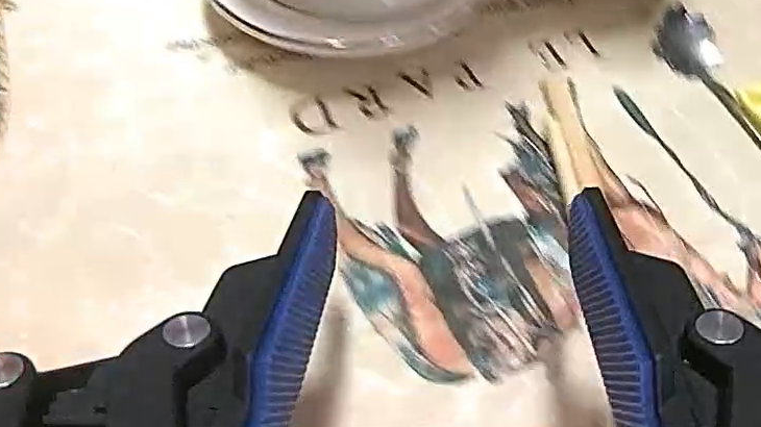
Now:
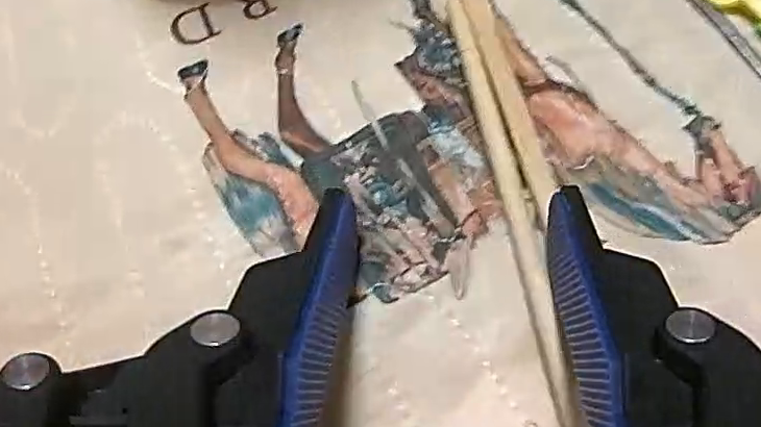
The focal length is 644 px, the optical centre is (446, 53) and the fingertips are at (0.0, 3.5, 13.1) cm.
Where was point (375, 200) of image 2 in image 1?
[482, 293]
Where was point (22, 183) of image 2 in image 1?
[149, 248]
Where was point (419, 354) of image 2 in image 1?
[519, 426]
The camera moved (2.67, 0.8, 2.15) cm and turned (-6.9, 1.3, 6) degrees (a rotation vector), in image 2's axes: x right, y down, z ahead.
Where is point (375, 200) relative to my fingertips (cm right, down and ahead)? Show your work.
In image 1: (482, 293)
Lens distortion: small
With the camera's turn undone = (482, 293) rotated by (6.9, -1.3, -6) degrees = (486, 204)
Shift in x = 486 - 375 = 111 px
Pixels from centre = 486 - 446 = 40 px
Depth = (focal length * move right - pixels from centre * move ahead) / shift = (644 * 2.67 - 40 * 2.15) / 111 = (1719.48 - 86) / 111 = 1633.48 / 111 = 14.7 cm
Right of the camera = (x - centre x) * depth / focal length = (375 - 446) * 14.7 / 644 = -1.6 cm
Down from the camera = (y - centre y) * depth / focal length = (200 - 53) * 14.7 / 644 = 3.4 cm
From the fingertips = (right, down, depth) - fingertips = (-1.6, 3.4, 14.7) - (0.0, 3.5, 13.1) = (-1.6, -0.1, 1.6) cm
Is that point where the fingertips would close? no
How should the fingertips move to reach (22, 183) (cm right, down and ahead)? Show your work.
In image 1: (149, 248)
Lens distortion: too large to triangulate
Depth ≈ 13.0 cm
Right of the camera ≈ -10.4 cm
Down from the camera ≈ 3.2 cm
From the fingertips = (right, down, depth) - fingertips = (-10.4, 3.2, 13.0) - (0.0, 3.5, 13.1) = (-10.4, -0.3, -0.1) cm
Is that point where the fingertips would close? no
